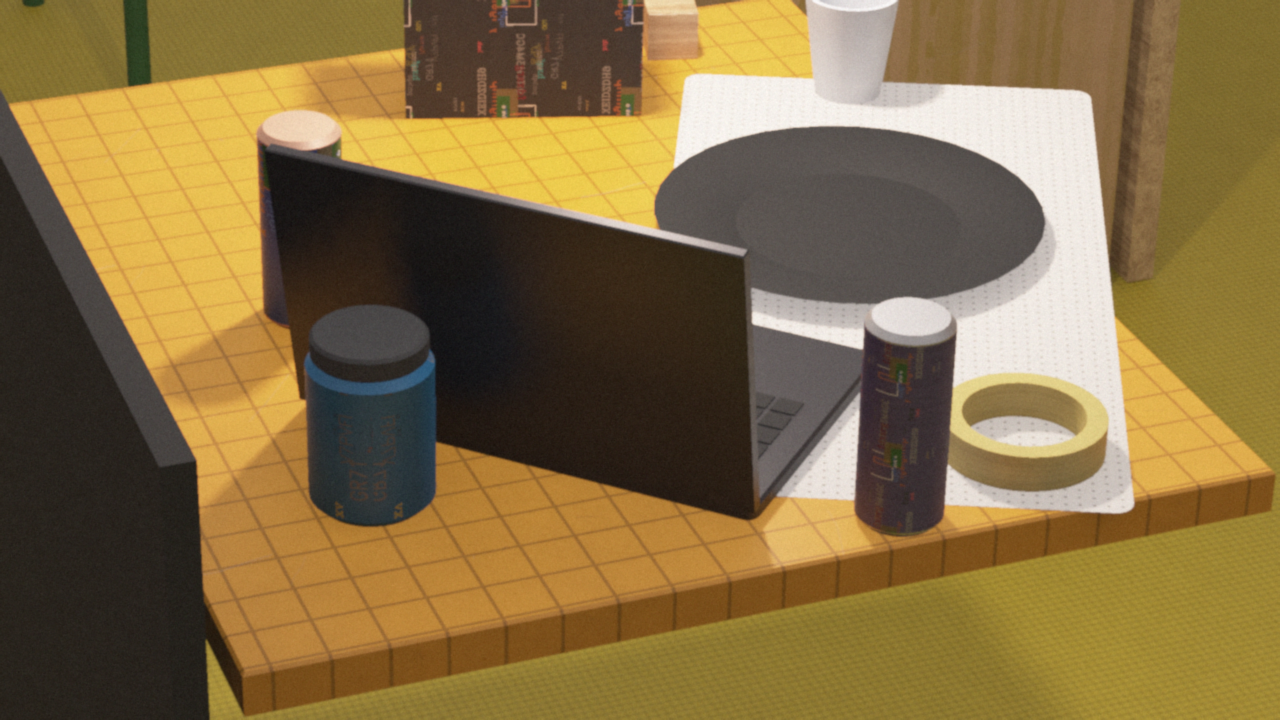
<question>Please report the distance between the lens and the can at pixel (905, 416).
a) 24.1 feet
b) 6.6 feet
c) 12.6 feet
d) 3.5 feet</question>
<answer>b) 6.6 feet</answer>
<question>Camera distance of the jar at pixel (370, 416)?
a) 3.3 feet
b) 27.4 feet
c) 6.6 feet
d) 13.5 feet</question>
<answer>c) 6.6 feet</answer>
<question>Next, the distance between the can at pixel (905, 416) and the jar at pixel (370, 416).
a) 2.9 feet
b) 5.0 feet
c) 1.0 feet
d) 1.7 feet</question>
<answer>c) 1.0 feet</answer>
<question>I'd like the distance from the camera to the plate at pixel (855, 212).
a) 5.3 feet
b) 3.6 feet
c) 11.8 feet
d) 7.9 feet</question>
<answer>d) 7.9 feet</answer>
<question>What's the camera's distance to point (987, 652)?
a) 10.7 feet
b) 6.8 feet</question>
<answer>a) 10.7 feet</answer>
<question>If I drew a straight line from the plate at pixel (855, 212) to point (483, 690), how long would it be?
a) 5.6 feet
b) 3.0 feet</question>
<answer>b) 3.0 feet</answer>
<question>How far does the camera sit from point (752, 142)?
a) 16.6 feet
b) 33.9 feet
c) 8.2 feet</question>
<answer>c) 8.2 feet</answer>
